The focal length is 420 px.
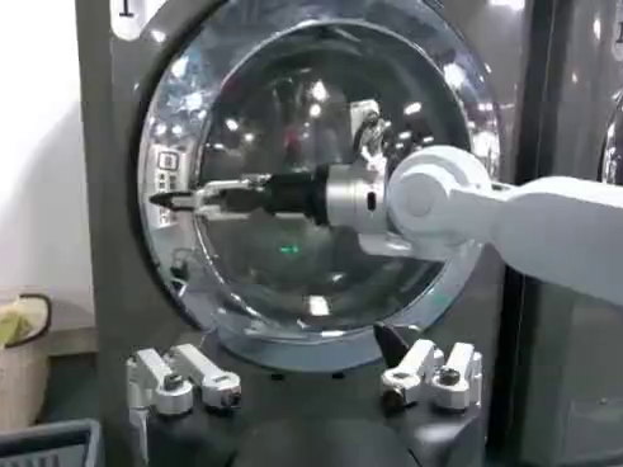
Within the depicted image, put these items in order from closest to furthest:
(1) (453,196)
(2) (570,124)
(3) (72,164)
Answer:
(1) (453,196), (2) (570,124), (3) (72,164)

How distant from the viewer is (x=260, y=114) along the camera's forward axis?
0.555 metres

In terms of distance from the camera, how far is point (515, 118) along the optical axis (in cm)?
72.6

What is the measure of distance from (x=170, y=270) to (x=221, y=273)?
0.231ft

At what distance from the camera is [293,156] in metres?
0.578

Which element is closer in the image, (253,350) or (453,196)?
(453,196)

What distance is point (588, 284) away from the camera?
309 mm

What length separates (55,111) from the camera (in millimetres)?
1146

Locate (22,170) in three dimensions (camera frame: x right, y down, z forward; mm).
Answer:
(-836, -181, 1140)

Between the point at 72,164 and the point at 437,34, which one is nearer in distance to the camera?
the point at 437,34

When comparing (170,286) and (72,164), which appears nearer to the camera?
(170,286)

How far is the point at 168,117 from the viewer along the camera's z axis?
1.586 feet

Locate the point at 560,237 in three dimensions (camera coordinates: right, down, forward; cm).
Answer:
(18.0, 0.3, 31.8)

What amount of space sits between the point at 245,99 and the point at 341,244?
0.790ft

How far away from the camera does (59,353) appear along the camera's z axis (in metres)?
1.223

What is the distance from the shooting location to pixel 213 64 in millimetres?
488

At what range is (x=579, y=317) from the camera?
0.796 meters

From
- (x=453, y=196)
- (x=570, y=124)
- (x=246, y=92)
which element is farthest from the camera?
(x=570, y=124)

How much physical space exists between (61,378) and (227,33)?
106.7 centimetres

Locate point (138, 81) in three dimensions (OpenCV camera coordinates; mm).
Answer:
(-212, -186, 496)

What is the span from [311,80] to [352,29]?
79mm

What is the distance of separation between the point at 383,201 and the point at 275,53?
0.254 m

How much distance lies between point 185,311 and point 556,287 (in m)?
0.660
